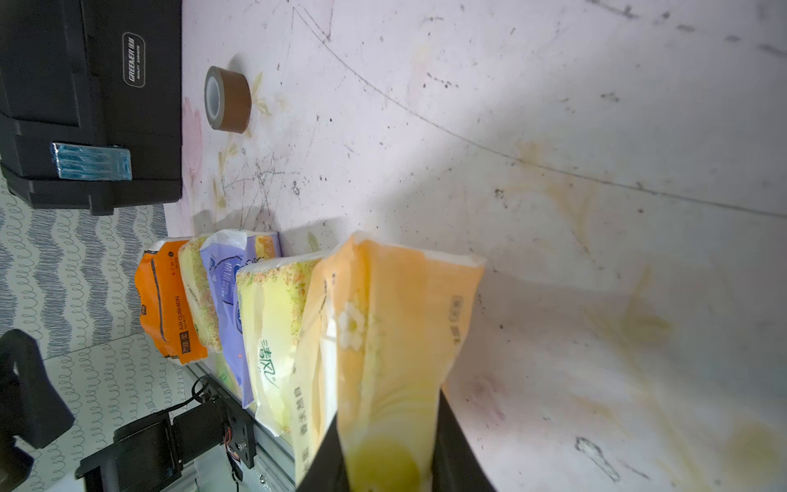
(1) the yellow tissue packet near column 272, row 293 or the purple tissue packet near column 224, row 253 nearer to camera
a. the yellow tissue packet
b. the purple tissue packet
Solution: a
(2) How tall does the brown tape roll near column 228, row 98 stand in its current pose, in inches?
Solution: 1 inch
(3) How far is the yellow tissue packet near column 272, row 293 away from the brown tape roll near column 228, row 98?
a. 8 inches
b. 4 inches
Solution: a
